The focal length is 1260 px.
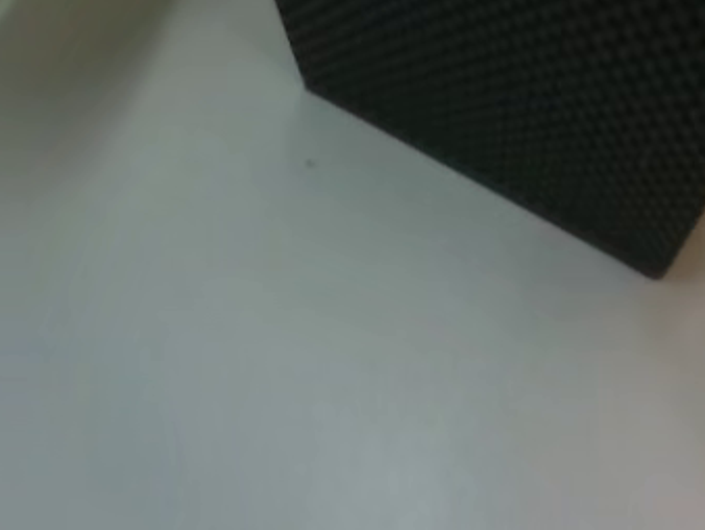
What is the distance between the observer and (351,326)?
21.2 cm

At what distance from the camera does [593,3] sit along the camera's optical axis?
0.135 m

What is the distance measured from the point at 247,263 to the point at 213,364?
0.018 metres

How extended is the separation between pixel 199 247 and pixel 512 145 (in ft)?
0.195

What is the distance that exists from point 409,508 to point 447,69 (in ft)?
0.236

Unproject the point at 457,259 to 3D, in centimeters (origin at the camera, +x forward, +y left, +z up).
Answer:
(21.4, -1.8, 0.1)

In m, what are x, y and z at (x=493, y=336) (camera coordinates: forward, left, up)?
(0.210, -0.023, -0.012)

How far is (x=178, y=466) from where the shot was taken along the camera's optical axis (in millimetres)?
209

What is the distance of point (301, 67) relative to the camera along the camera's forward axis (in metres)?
0.214

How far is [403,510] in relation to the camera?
0.204m

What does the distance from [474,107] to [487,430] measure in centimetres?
5.5

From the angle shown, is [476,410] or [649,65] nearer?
[649,65]

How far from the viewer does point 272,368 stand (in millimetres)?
212

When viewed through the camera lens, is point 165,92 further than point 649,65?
Yes

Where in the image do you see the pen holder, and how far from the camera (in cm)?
[564, 19], 14.3 cm

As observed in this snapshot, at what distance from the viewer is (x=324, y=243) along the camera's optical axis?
21.6 centimetres

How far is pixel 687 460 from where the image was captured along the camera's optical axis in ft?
0.665
